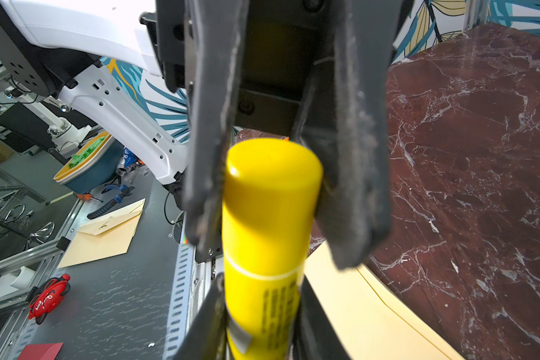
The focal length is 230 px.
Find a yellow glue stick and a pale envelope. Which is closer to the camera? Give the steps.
Yellow glue stick: at (270, 275), depth ~ 6.1 cm
Pale envelope: at (380, 331), depth ~ 28.4 cm
Comparison: 6.1 < 28.4
Closer to the camera: yellow glue stick
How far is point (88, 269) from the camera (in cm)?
55.9
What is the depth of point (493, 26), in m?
0.564
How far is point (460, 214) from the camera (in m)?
0.333
